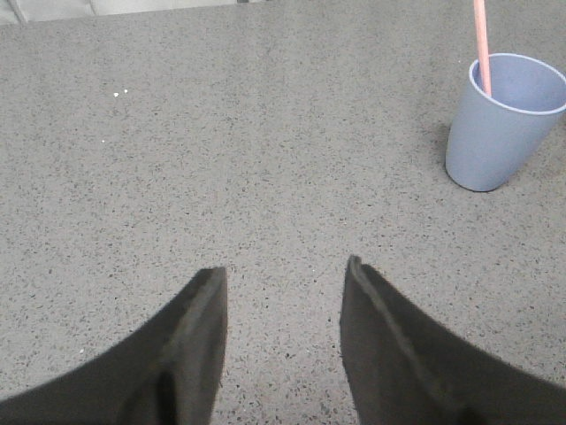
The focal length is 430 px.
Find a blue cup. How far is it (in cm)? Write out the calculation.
Position in the image: (498, 130)
Opposite edges: (485, 190), (527, 57)
Size in pixels = sqrt((527 - 485)^2 + (190 - 57)^2) = 139 px
True size: about 11.7 cm
Distance = focal length * true size / size in pixels = 430 * 11.7 / 139 = 36.2 cm
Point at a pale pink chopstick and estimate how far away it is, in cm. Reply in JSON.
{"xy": [488, 80], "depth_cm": 35.7}
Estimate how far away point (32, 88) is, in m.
0.49
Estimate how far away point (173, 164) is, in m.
0.42
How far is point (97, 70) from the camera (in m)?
0.52
